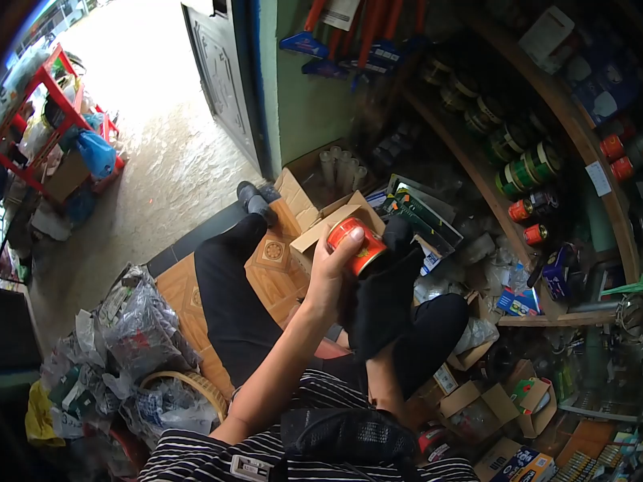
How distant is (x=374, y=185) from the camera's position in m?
0.970

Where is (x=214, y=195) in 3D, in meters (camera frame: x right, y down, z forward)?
(-0.541, -0.228, 1.148)

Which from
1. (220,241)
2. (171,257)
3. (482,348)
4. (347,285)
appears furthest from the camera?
(171,257)

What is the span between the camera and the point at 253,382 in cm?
31.4

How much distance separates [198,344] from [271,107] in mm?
985

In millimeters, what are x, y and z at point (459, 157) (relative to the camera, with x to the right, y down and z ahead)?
(411, -256, 631)

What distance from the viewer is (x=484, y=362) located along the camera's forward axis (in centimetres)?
84.0

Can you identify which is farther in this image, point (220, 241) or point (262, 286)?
point (262, 286)

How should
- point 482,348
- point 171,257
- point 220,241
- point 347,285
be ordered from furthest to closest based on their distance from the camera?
point 171,257
point 482,348
point 220,241
point 347,285

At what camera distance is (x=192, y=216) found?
3.596 ft

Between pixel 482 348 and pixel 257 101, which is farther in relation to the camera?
pixel 482 348

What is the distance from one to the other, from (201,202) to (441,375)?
4.479 ft

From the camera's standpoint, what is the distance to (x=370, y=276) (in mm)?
289

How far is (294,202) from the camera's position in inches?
37.15

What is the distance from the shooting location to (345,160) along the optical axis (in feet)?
3.118

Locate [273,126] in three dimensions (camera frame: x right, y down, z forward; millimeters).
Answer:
(-154, -354, 702)

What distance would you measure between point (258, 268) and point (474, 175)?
0.893 meters

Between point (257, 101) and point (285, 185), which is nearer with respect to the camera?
point (257, 101)

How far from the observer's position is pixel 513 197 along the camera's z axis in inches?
22.29

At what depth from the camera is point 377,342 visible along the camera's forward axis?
0.301 m

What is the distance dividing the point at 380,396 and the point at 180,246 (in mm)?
1049

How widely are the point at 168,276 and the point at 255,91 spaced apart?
2.855 feet

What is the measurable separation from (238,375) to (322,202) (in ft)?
2.845
